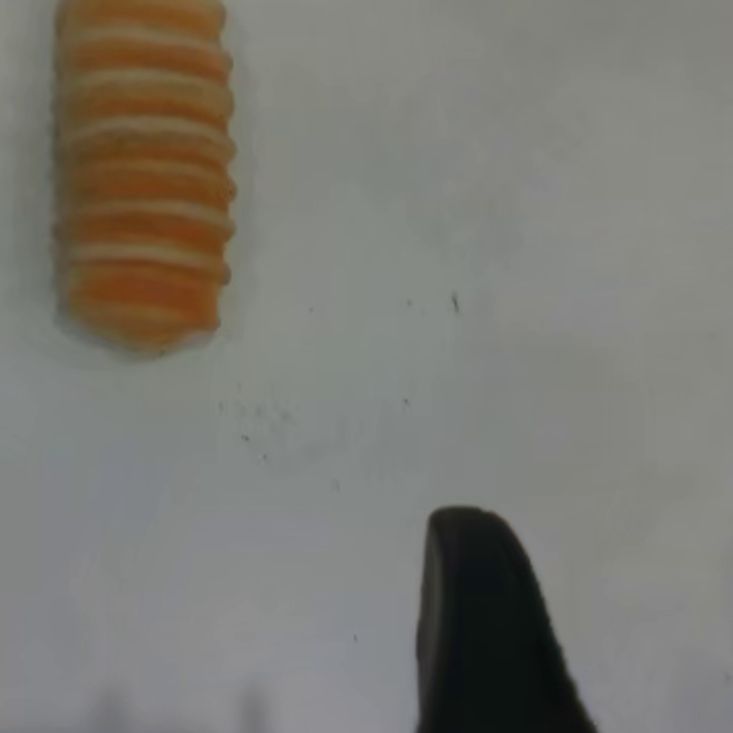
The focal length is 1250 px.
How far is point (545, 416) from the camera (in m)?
0.430
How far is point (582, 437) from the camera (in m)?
0.429
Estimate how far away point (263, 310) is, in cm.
43.5
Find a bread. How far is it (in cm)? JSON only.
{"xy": [144, 99], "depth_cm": 40.1}
